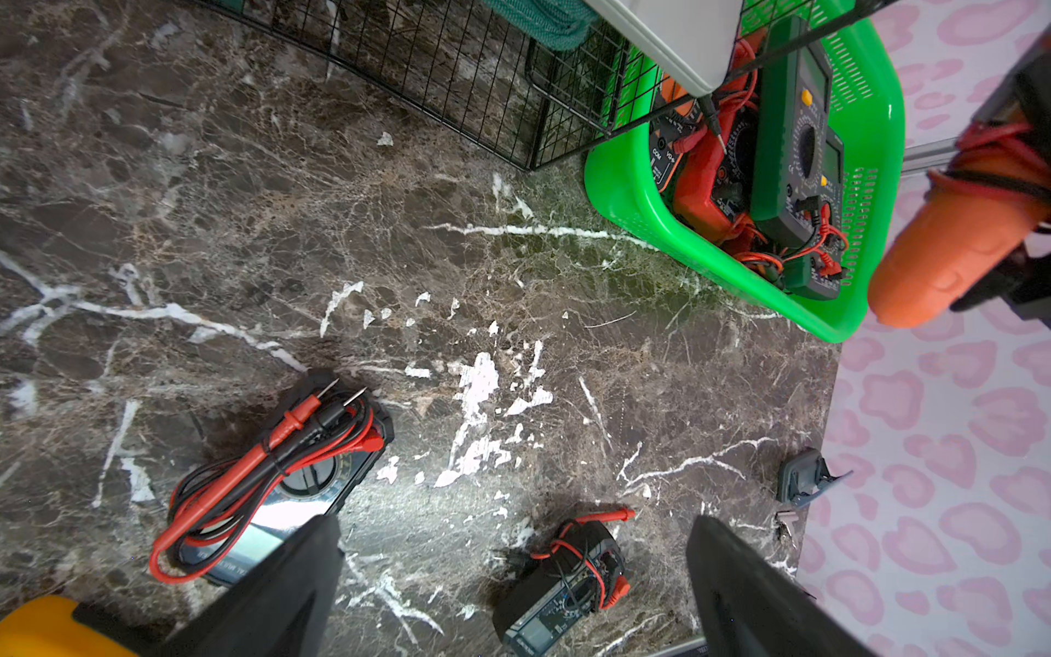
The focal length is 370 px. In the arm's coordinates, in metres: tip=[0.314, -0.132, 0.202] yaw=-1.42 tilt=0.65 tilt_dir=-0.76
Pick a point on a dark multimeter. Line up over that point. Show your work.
Dark multimeter: at (797, 78)
Where the gripper would land: (373, 384)
Error right in the image ≈ 0.315 m
Error up in the image ≈ 0.221 m
Image right, in the arm's axes = (cos(yaw), sin(yaw)) = (cos(-1.42), sin(-1.42)) = (0.150, -0.989)
Image up, in the arm's axes = (-sin(yaw), cos(yaw)) = (0.989, 0.150)
Move = error right × image right + error up × image up = 0.315 × (0.150, -0.989) + 0.221 × (0.989, 0.150) = (0.266, -0.278) m
Goal = tip + move = (0.314, -0.132) + (0.266, -0.278) = (0.580, -0.410) m
Distance to move = √(0.266² + (-0.278)²) = 0.385 m
Lined up before the move (within 0.02 m)? 0.385 ≥ 0.02, so no
